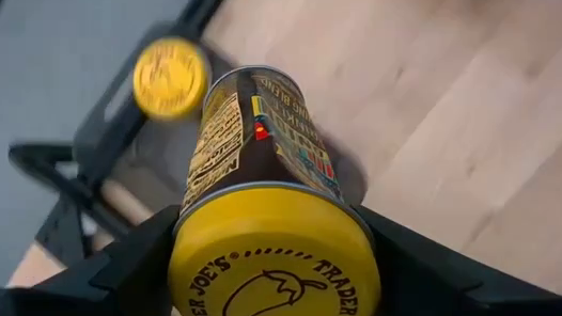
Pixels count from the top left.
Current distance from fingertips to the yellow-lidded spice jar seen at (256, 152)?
1.3 inches

